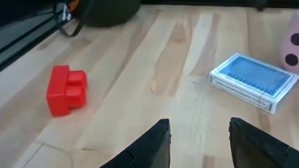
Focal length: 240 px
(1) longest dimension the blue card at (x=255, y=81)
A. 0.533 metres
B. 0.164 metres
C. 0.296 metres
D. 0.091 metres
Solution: D
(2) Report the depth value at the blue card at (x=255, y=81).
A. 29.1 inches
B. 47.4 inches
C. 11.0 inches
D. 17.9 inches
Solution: C
